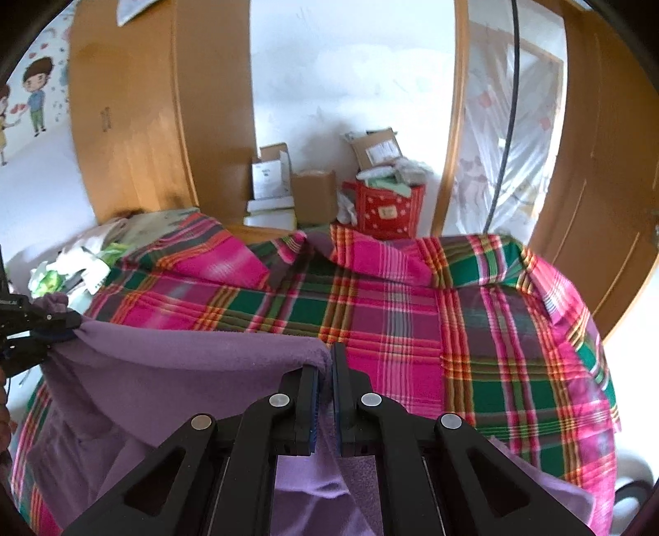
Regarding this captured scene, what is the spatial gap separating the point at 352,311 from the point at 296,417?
21.7cm

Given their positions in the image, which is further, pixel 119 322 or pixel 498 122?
pixel 498 122

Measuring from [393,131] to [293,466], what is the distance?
120.7cm

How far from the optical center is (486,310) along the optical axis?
28.5 centimetres

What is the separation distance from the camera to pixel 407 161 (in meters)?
0.987

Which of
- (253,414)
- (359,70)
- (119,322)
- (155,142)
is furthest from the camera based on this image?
(359,70)

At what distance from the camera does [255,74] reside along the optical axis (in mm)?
931

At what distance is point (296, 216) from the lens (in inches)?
45.58

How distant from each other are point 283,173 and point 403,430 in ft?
4.239

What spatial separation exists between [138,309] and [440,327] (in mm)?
382

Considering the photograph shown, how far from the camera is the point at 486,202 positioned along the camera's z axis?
144.5 centimetres

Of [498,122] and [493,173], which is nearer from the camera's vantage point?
[498,122]

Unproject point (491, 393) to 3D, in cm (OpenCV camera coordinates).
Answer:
(16.4, 11.0, 20.0)

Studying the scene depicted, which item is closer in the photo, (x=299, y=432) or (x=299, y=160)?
(x=299, y=432)

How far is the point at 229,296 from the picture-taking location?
0.300 m

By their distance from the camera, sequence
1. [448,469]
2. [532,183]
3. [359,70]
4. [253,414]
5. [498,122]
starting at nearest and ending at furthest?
[448,469] → [253,414] → [359,70] → [498,122] → [532,183]

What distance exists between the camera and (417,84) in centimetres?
86.7

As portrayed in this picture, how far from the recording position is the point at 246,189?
1.211m

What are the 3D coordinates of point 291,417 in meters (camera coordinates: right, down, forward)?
(-0.012, 0.043, 0.073)

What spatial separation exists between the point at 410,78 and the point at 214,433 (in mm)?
1342

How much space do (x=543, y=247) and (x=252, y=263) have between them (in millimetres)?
1832

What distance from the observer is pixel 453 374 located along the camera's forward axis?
22.1 cm

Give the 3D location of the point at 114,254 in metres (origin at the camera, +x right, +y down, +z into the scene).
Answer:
(-0.593, -0.082, 0.519)
